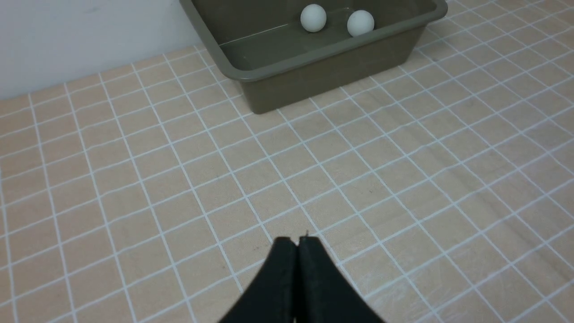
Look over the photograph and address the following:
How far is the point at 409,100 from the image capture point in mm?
541

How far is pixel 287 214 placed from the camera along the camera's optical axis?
43.4 centimetres

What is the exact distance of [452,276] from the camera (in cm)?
38.6

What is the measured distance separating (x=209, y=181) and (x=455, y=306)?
28.3 cm

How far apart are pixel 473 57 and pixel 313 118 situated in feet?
0.888

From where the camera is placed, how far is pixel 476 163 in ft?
1.552

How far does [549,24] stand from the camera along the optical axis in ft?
2.140

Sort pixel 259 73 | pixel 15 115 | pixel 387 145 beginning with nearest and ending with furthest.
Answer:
pixel 259 73, pixel 387 145, pixel 15 115

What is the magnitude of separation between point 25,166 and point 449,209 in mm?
490

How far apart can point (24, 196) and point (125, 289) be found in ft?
0.584

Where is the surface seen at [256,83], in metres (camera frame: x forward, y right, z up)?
(0.465, -0.034, 0.089)

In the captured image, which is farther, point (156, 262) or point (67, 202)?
point (67, 202)

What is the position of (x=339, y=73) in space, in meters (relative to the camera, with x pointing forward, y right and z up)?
(0.524, 0.067, 0.113)

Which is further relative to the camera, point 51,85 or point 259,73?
point 51,85

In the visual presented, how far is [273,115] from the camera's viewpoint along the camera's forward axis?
532 millimetres

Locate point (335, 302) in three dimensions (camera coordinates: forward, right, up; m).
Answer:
(0.081, 0.010, -0.028)

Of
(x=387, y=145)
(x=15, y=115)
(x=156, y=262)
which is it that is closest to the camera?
(x=156, y=262)

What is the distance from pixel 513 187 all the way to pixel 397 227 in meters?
0.145

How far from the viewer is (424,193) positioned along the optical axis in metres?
0.448

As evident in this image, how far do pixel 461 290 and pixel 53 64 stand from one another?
0.580 m

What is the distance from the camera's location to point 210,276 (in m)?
0.392

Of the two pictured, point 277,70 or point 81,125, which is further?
point 81,125

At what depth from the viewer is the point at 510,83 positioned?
56.3 centimetres
